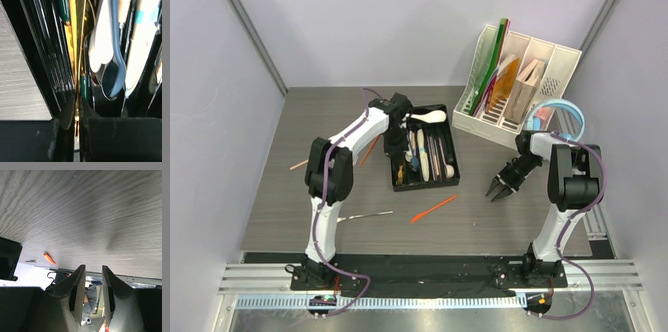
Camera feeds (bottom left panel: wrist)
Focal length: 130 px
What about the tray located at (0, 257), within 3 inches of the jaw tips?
no

